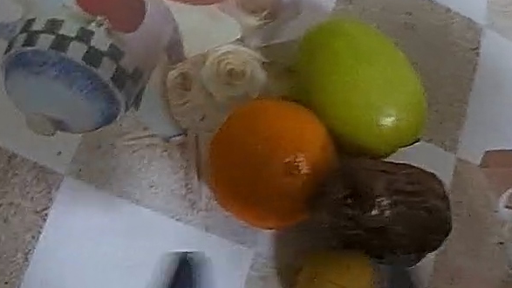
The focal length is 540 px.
The dark brown wrinkled date at (385, 209) won't move. To reach it, does the round orange mandarin at (271, 162) go up or down in the image? down
In the photo, is the round orange mandarin at (271, 162) right or left of the green oval fruit at (358, 84)? left
In the image, should the small yellow fruit at (335, 287) move up or down to reach the round orange mandarin at (271, 162)? up
Measured against the round orange mandarin at (271, 162), does the dark brown wrinkled date at (385, 209) sit left or right in the frame? right
Can you confirm whether the round orange mandarin at (271, 162) is wider than 2.4 centimeters? yes
Ignoring left and right, is the dark brown wrinkled date at (385, 209) up or down from the green oval fruit at (358, 84) in the picture? down
